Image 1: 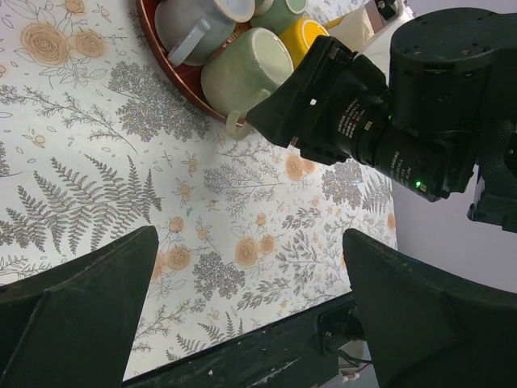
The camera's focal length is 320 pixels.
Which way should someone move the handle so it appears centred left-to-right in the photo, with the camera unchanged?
right
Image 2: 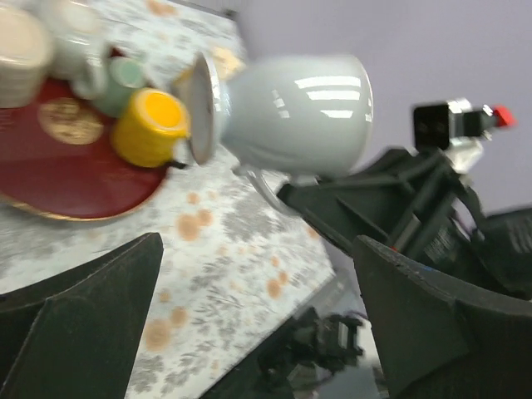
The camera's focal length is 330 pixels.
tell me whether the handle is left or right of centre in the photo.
left
